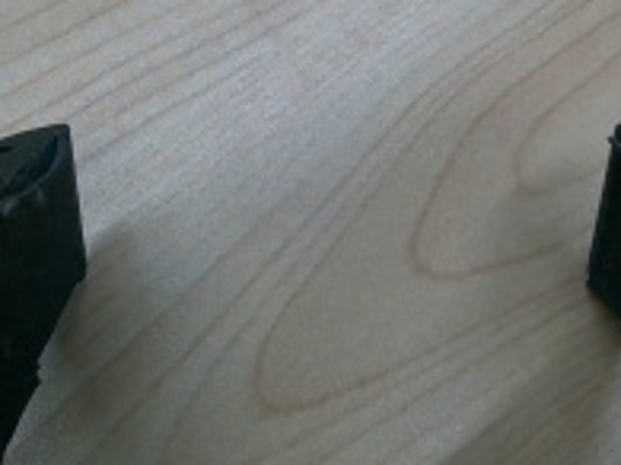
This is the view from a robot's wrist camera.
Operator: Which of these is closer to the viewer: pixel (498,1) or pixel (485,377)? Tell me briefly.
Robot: That's pixel (485,377).
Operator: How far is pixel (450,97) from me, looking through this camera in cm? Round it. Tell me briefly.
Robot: Around 11 centimetres.
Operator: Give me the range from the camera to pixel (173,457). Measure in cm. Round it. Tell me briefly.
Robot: About 9 centimetres.
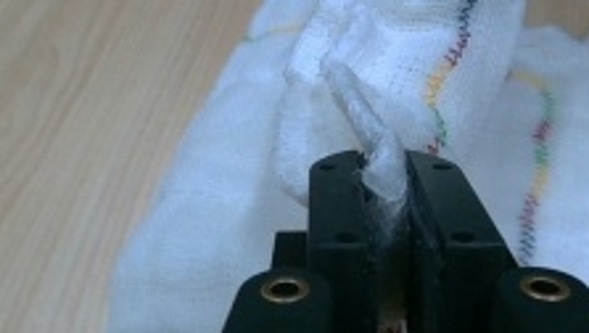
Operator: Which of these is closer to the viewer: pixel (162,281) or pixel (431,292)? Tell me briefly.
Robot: That's pixel (431,292).
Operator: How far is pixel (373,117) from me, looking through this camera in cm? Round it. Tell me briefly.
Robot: Around 10 centimetres.
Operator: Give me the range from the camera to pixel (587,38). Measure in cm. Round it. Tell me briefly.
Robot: About 22 centimetres.
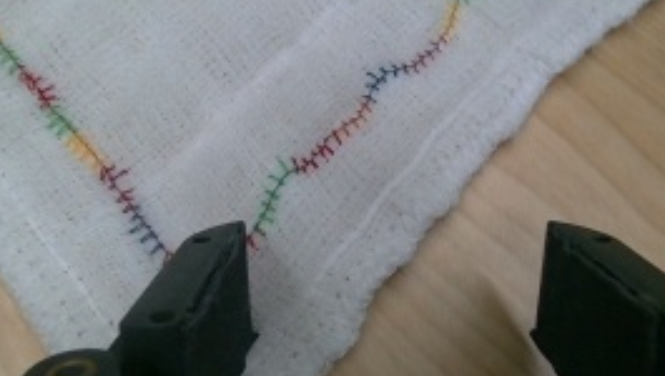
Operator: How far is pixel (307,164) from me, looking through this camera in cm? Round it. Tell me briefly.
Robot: Around 12 centimetres.
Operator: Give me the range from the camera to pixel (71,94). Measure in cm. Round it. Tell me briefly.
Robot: About 13 centimetres.
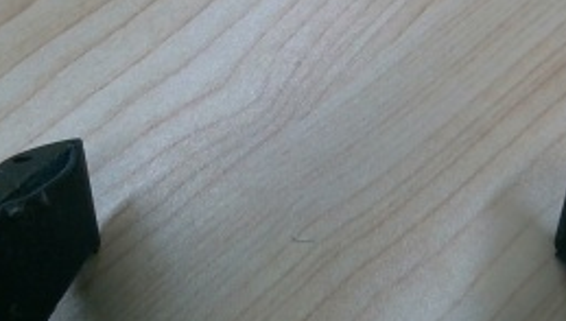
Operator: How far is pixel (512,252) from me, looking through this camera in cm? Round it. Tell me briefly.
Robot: Around 9 centimetres.
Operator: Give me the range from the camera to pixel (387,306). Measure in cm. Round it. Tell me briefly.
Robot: About 9 centimetres.
